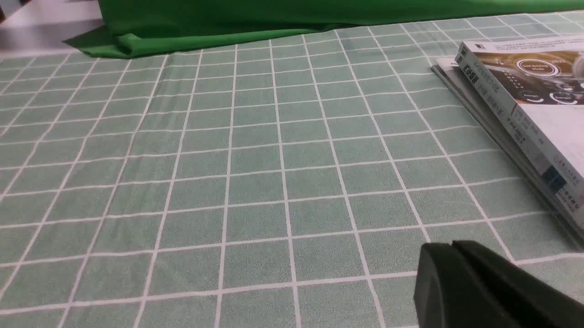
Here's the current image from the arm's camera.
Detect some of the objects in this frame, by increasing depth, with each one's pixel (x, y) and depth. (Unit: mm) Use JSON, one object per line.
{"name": "white cardboard box", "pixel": [534, 88], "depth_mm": 367}
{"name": "green cloth", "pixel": [133, 28], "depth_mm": 577}

